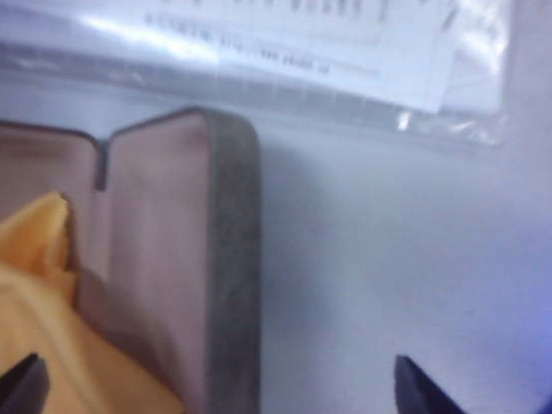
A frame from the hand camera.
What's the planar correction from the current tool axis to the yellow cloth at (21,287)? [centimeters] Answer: The in-plane displacement from the gripper axis to the yellow cloth at (21,287) amounts to 6.7 cm to the left and 2.1 cm down.
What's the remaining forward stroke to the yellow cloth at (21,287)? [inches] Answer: In the pointing direction, the distance still to close between the jaws and the yellow cloth at (21,287) is 1.7 in.
